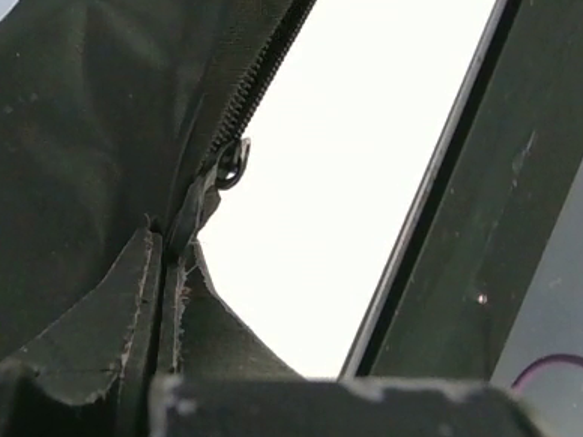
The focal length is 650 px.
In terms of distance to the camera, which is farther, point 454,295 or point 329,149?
point 454,295

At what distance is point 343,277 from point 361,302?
0.028m

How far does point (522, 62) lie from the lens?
48.3cm

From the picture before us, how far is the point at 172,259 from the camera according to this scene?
0.406 ft

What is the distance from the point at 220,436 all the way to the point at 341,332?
42.6cm

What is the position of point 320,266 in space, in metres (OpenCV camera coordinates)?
(0.017, 0.030, 0.424)

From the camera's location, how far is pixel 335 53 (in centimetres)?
38.3

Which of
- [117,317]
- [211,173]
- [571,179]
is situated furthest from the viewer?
[571,179]

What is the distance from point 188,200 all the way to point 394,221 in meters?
0.329

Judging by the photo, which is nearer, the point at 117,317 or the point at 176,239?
the point at 117,317

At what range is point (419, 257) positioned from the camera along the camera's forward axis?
0.478 m

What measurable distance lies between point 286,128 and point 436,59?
12.2 cm

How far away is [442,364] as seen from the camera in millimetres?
523

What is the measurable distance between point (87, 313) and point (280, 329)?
1.083 feet

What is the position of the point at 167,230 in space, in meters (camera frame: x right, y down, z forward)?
(-0.026, 0.002, 0.134)

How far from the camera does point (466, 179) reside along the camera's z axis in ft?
1.583

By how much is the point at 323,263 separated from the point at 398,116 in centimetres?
10.6

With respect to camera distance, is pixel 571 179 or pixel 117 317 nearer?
pixel 117 317

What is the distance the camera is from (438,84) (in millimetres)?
440

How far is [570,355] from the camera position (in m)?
0.622

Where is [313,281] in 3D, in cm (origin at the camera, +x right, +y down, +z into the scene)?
(1.2, 4.0, 42.4)

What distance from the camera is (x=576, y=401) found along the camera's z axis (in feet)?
2.156

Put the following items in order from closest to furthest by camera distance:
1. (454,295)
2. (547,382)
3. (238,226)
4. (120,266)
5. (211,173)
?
(120,266)
(211,173)
(238,226)
(454,295)
(547,382)
